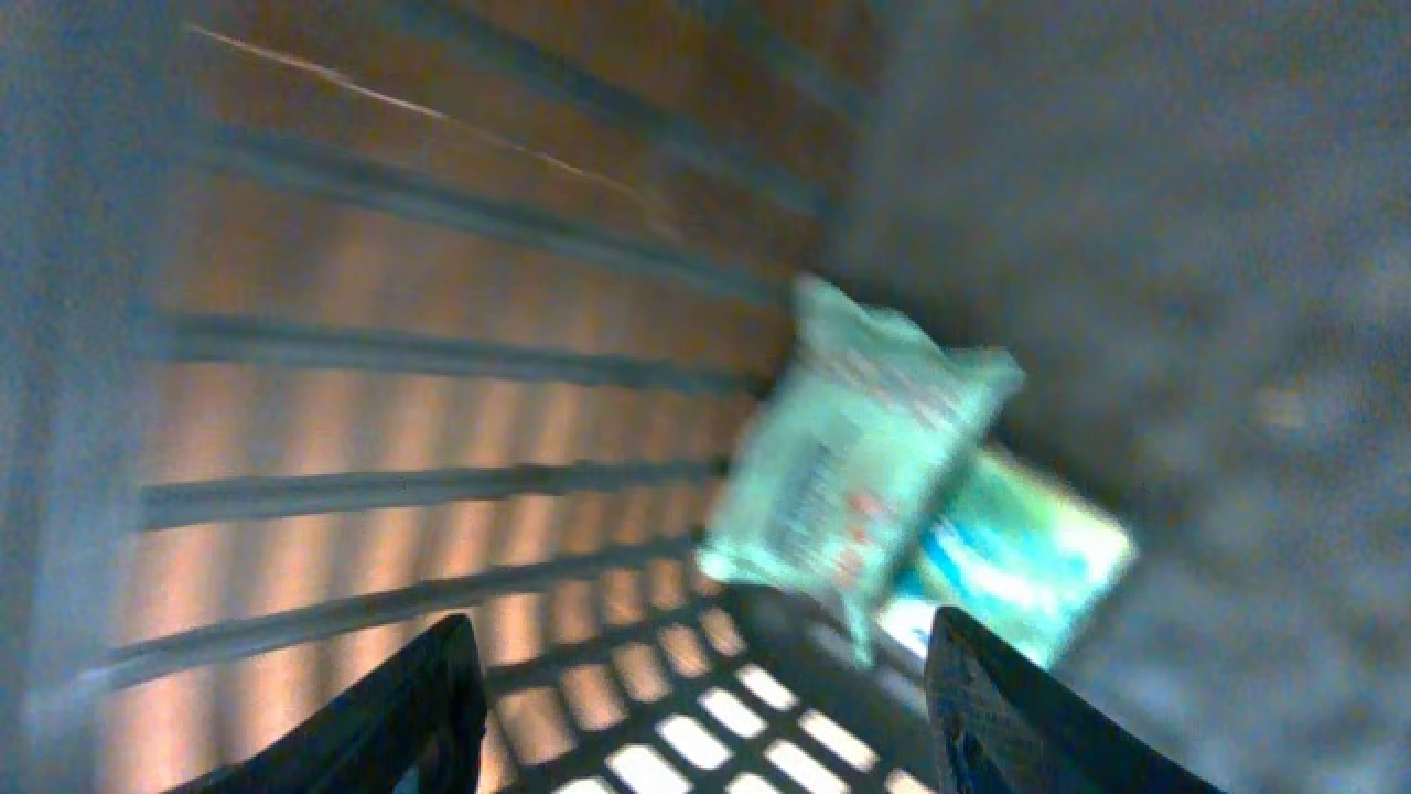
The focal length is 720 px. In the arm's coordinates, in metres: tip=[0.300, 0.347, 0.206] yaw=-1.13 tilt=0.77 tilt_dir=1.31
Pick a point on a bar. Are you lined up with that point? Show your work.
Bar: pixel (248, 497)
Going straight down, the gripper lands at: (1003, 515)
Error right in the image ≈ -0.117 m
Error up in the image ≈ 0.011 m
Image right, in the arm's axes = (cos(yaw), sin(yaw)) = (cos(-1.13), sin(-1.13)) = (0.427, -0.904)
Image up, in the arm's axes = (-sin(yaw), cos(yaw)) = (0.904, 0.427)
Move = error right · image right + error up · image up = -0.117 · (0.427, -0.904) + 0.011 · (0.904, 0.427) = (-0.040, 0.110) m
Goal = tip + move = (0.300, 0.347) + (-0.040, 0.110) = (0.260, 0.457) m
Length of the move = √((-0.040)² + 0.110²) = 0.117 m
Lined up (within 0.02 m)? 0.117 ≥ 0.02, so no
